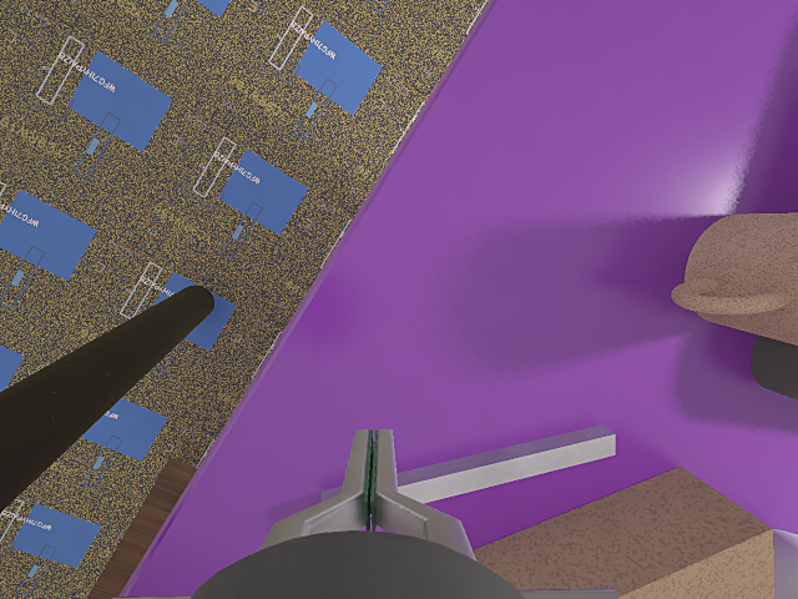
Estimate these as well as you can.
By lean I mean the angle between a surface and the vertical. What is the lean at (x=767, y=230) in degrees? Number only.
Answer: 1
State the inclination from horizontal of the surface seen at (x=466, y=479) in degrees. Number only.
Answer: 0
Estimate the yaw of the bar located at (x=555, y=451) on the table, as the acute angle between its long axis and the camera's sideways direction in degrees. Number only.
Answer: 7
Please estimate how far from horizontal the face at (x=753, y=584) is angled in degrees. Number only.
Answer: 0
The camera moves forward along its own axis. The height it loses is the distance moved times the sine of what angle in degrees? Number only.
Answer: 73
